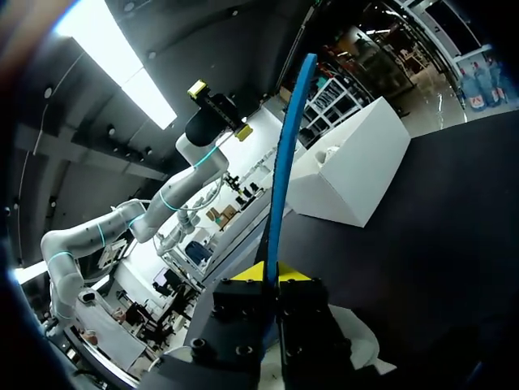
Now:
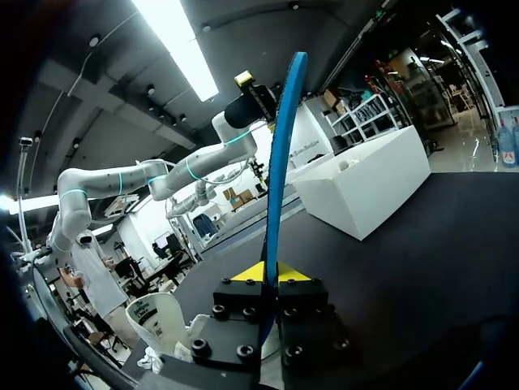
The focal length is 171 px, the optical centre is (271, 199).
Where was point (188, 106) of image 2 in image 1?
[151, 137]
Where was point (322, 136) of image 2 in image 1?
hidden
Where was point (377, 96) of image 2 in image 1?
[332, 80]
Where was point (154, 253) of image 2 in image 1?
[157, 293]
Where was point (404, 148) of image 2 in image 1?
[380, 121]
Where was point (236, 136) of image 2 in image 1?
[203, 154]
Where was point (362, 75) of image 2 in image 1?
hidden
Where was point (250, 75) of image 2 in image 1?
[203, 84]
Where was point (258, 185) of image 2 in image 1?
[238, 198]
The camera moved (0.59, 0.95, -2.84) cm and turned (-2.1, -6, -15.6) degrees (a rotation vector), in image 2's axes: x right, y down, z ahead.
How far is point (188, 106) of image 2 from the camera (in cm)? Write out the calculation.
Same point in image 1: (151, 137)
Lens distortion: too large to triangulate
Estimated depth ≈ 307.9 cm
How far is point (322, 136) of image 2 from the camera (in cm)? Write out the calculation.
Same point in image 1: hidden, so can't triangulate
Estimated depth ≈ 439.4 cm
